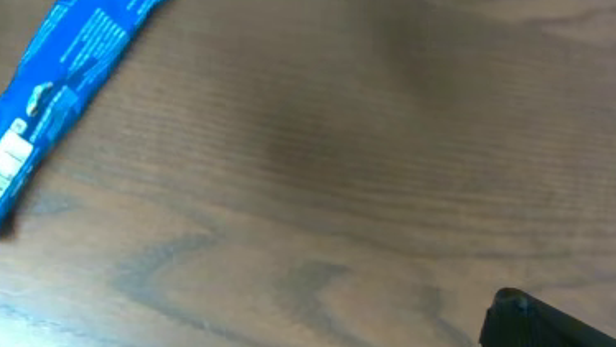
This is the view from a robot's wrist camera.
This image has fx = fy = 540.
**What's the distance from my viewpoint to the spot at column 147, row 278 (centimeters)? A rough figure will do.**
It's roughly 29 cm from the lens.

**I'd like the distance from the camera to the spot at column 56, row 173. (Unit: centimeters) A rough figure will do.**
Somewhere near 29 cm.

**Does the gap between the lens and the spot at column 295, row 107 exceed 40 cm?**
no

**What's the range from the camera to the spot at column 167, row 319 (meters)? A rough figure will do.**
0.29 m from the camera.

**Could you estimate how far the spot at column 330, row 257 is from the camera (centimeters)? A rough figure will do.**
Around 32 cm.

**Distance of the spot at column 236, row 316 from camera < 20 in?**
yes

